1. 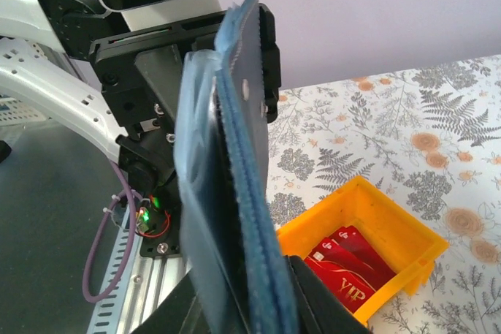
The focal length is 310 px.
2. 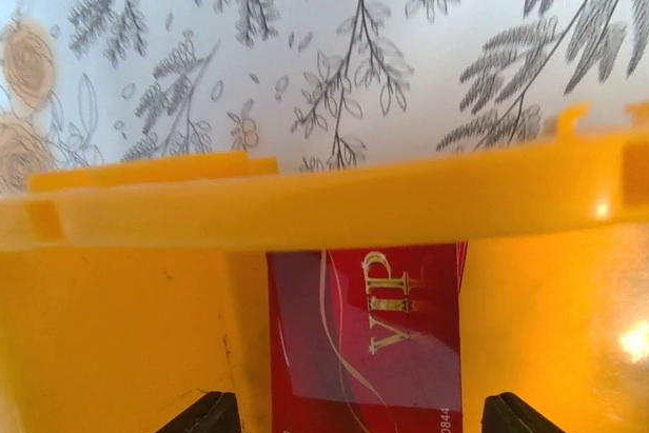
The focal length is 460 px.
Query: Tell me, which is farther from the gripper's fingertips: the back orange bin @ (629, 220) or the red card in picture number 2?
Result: The back orange bin
